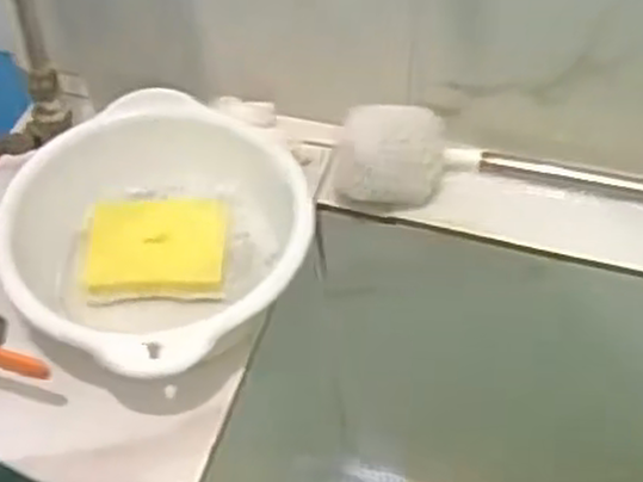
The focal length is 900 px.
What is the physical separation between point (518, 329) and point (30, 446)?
14.15 inches

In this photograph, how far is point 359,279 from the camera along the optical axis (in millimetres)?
702

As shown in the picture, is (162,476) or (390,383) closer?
(162,476)

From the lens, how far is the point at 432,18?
0.650 metres

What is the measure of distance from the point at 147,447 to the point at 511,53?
368mm

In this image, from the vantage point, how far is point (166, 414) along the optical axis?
1.965 ft

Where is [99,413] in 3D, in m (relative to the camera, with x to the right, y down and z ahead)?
(-0.149, 0.116, 0.597)

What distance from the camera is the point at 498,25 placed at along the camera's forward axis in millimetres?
633

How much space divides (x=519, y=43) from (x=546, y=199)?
4.87 inches

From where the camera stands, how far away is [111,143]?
25.27 inches

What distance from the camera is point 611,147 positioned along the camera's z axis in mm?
667

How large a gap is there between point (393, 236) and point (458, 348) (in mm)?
100

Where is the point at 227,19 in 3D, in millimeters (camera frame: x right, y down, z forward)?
(-72, -165, 690)

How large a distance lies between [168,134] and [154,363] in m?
0.205

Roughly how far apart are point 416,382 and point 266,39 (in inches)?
11.30

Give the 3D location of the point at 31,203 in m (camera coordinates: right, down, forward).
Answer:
(-0.198, -0.025, 0.616)

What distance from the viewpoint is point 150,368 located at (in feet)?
1.696

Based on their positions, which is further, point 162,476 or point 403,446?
point 403,446

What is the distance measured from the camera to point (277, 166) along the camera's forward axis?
23.90 inches

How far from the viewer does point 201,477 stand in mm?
564
